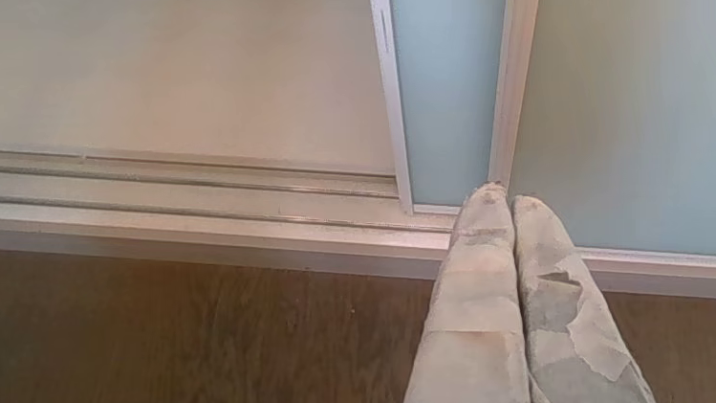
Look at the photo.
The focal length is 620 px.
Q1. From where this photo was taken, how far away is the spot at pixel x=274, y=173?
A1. Looking through the camera, the spot at pixel x=274, y=173 is about 760mm away.

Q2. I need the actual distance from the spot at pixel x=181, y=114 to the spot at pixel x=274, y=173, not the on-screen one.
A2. The real-world distance between the spot at pixel x=181, y=114 and the spot at pixel x=274, y=173 is approximately 151mm.

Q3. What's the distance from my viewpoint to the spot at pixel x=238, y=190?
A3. The spot at pixel x=238, y=190 has a depth from the camera of 755mm.

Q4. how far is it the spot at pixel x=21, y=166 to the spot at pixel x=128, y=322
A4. The direct distance between the spot at pixel x=21, y=166 and the spot at pixel x=128, y=322 works out to 230mm.

